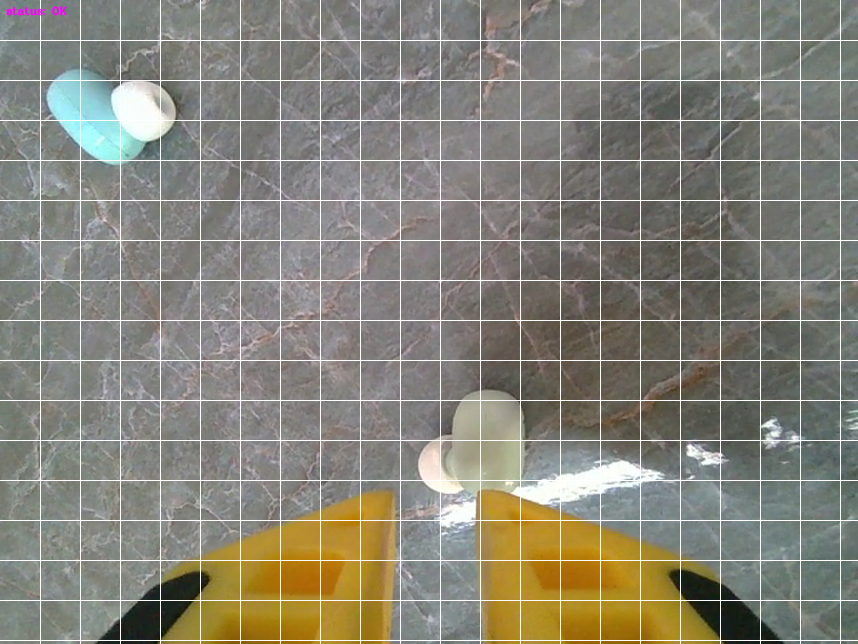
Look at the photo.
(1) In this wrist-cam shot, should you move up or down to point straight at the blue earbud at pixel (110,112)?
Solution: Up.
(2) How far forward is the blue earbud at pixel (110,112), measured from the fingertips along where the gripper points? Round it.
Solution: 5 centimetres.
